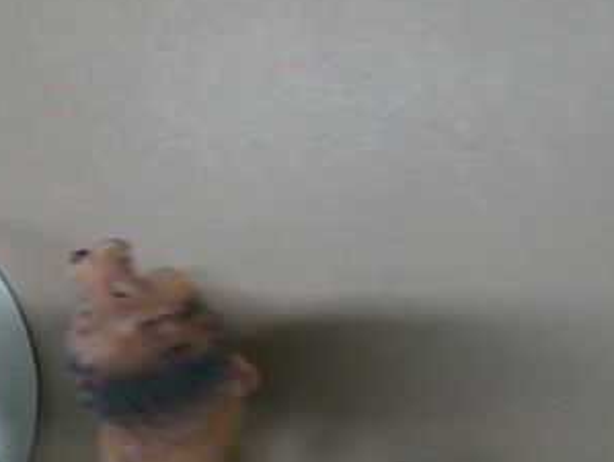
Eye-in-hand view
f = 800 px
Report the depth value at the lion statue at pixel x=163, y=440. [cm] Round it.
approx. 17 cm
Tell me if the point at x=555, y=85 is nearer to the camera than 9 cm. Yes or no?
no
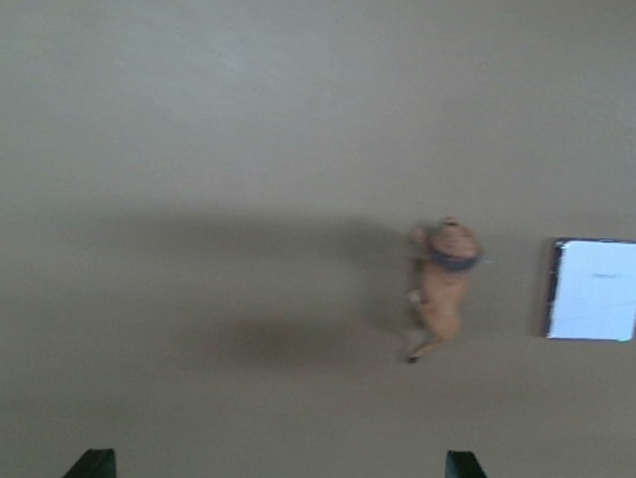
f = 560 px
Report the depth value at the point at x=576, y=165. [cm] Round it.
approx. 45 cm
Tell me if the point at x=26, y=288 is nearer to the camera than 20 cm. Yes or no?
no
